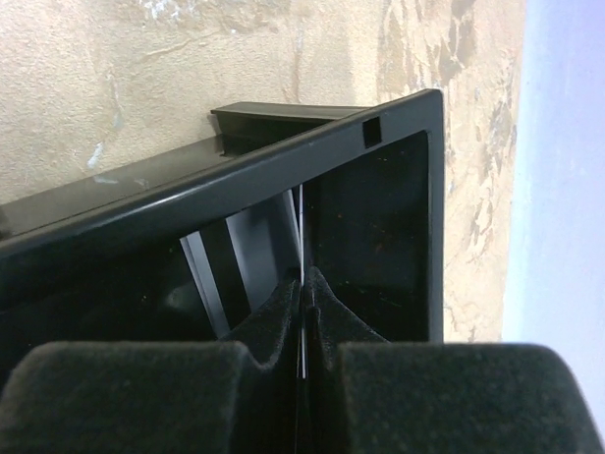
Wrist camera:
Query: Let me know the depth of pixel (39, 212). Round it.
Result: approx. 10 centimeters
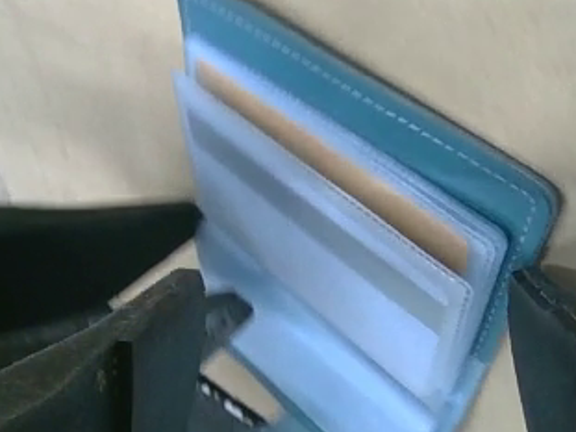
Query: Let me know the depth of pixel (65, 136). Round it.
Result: approx. 32 centimeters
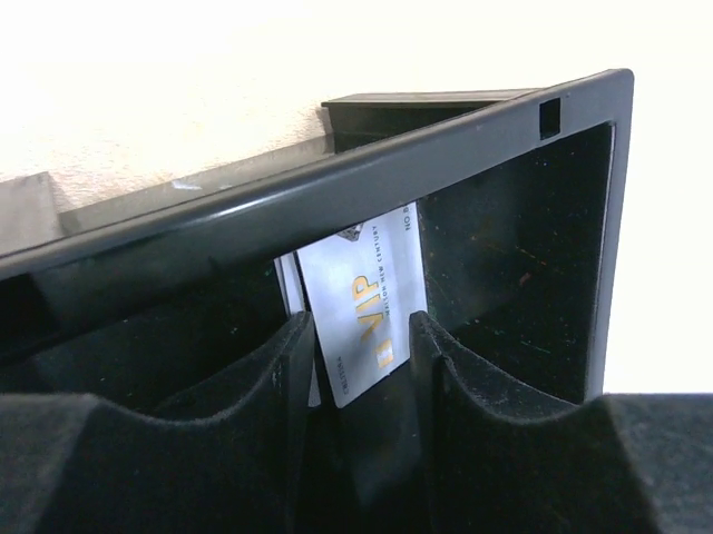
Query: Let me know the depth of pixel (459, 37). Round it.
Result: approx. 16 centimeters
